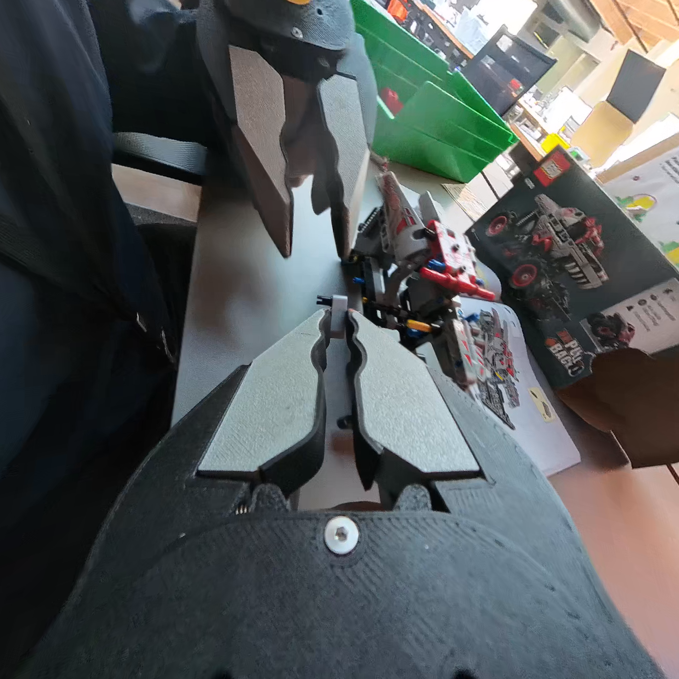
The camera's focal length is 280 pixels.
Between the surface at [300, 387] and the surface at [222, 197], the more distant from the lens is the surface at [222, 197].
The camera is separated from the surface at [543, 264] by 0.344 meters.
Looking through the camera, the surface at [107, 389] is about 0.183 meters away.
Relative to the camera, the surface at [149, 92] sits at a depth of 0.210 meters.
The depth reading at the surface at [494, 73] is 1.377 meters.
